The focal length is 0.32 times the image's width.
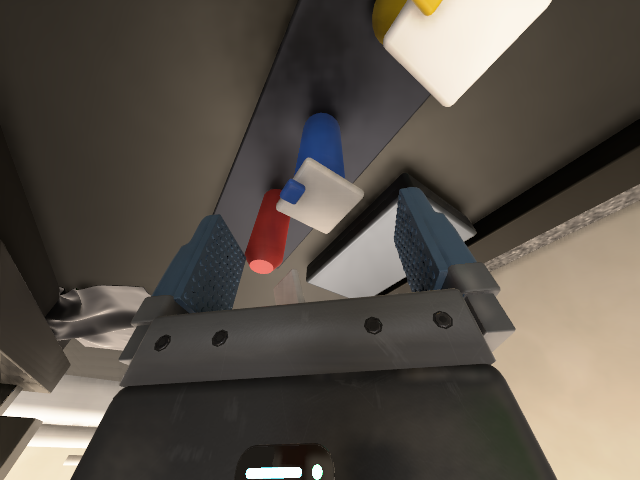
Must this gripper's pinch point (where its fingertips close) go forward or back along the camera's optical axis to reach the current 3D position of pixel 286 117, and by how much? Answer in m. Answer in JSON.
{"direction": "forward", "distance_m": 0.021}

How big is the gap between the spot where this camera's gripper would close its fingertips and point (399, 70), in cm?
10.5

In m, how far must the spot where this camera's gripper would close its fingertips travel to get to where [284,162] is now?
0.073

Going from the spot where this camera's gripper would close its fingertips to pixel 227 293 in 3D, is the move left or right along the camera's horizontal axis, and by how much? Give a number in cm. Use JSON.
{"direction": "left", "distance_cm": 4.4}

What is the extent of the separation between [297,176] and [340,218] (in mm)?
29

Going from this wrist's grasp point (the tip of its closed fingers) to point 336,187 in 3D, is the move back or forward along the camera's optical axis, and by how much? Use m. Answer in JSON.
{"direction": "back", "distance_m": 0.036}

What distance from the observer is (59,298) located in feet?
1.140

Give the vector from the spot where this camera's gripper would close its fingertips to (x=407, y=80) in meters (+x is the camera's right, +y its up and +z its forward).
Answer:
(0.057, 0.088, 0.004)

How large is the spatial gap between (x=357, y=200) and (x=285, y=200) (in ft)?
0.103

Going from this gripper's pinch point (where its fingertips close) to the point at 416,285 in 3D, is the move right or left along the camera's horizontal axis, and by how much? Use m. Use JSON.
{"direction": "right", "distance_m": 0.048}

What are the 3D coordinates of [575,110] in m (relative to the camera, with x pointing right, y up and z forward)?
(0.174, 0.088, 0.154)

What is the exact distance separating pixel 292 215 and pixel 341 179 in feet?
0.094

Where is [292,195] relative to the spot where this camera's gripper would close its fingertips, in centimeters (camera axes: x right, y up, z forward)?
(-0.7, 1.1, -3.7)

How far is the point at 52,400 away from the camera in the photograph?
27.25 inches

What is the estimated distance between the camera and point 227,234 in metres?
0.128

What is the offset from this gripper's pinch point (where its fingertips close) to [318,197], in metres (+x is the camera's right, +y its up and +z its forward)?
(0.004, 0.011, -0.032)

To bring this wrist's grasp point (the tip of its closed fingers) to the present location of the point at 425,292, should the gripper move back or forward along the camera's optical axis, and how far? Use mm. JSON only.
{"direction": "back", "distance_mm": 67}

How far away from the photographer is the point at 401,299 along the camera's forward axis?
0.210 ft

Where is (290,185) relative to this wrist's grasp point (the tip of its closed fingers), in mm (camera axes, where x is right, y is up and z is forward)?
(-8, 15, -40)

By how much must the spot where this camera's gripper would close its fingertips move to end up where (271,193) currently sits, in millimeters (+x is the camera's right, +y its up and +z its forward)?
(-36, 31, 55)
